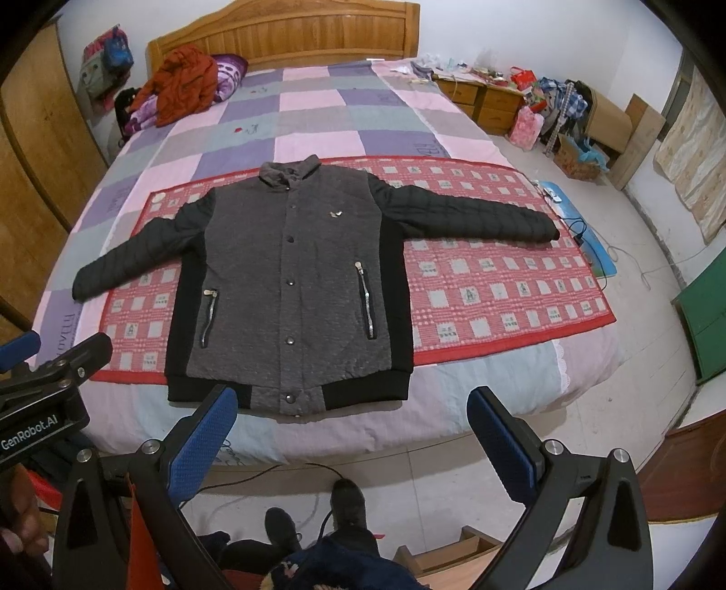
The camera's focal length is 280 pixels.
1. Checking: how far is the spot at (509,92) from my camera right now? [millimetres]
Approx. 1545 millimetres
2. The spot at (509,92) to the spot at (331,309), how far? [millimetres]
Approx. 2442 millimetres
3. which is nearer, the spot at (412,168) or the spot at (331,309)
The spot at (331,309)
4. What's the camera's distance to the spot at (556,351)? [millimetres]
Approx. 535 millimetres
